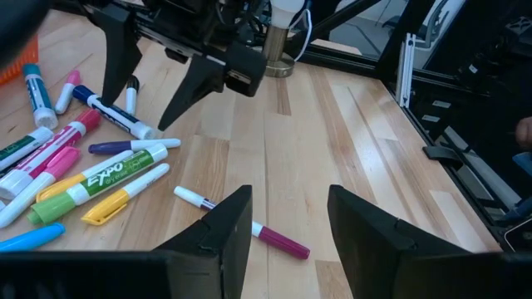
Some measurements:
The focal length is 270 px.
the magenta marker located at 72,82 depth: 335 mm
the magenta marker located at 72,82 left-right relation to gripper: left
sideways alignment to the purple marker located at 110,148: left 169 mm
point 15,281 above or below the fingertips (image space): below
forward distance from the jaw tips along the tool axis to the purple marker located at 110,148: 157 mm
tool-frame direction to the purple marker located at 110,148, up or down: down
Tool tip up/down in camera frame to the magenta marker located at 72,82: up
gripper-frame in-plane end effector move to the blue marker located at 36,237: left 176 mm, down 68 mm
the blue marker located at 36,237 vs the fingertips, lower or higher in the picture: lower
